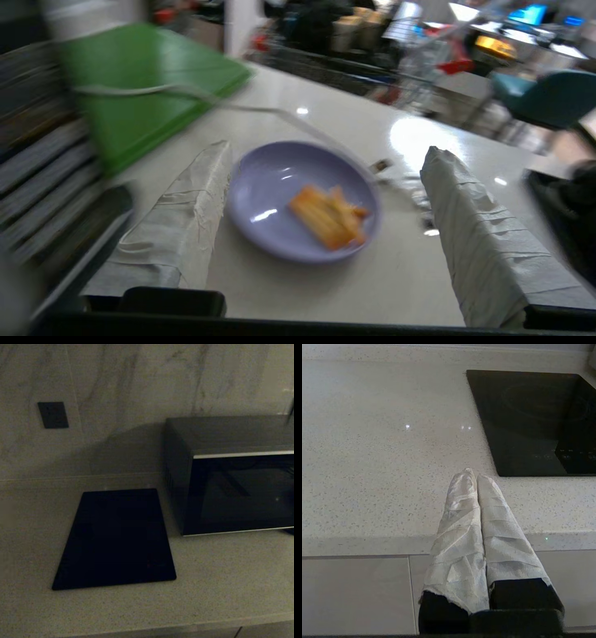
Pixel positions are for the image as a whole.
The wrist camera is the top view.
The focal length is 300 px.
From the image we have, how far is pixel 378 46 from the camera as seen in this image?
95.5 centimetres

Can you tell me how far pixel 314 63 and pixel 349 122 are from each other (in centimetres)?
50.5

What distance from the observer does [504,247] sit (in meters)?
0.079

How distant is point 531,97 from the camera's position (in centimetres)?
135.4

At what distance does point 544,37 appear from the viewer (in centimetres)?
178.7

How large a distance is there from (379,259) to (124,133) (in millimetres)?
362

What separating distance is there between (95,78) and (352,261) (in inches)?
17.83

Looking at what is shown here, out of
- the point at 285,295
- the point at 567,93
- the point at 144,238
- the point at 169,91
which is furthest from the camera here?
the point at 567,93

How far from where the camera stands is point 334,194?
40.6 centimetres

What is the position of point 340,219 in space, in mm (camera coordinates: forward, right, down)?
(374, 51, 62)

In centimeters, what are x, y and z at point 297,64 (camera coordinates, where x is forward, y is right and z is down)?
(100.1, -0.6, -34.6)

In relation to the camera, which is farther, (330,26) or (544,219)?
(330,26)

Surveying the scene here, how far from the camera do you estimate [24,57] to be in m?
0.218

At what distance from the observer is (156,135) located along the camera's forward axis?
409 mm

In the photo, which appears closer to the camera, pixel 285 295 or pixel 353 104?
pixel 285 295

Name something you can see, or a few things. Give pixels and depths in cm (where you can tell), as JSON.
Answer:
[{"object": "green board", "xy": [139, 121], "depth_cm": 41.1}, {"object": "white cable", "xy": [260, 110]}]

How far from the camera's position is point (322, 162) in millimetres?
437

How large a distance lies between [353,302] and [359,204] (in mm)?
127
